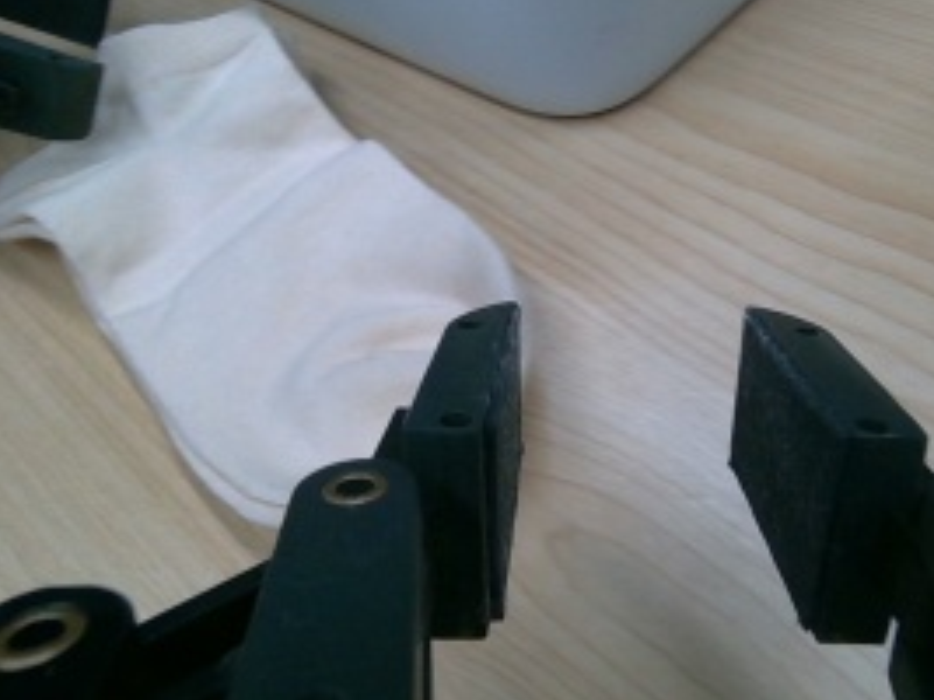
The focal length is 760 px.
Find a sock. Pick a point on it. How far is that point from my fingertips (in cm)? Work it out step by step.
Where the fingertips would meet: at (629, 386), depth ≈ 11.2 cm
Sock: at (278, 267), depth ≈ 17.5 cm
Ahead = object depth - fingertip depth = 17.5 - 11.2 = 6.3 cm
Right of the fingertips ≈ -7.6 cm
Down from the fingertips ≈ -2.4 cm
Straight-line distance = sqrt(ahead^2 + right^2 + down^2) = sqrt(6.3^2 + (-7.6)^2 + (-2.4)^2) = 10.2 cm
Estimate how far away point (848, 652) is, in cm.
12.4
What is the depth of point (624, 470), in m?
0.148
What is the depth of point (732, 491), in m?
0.143
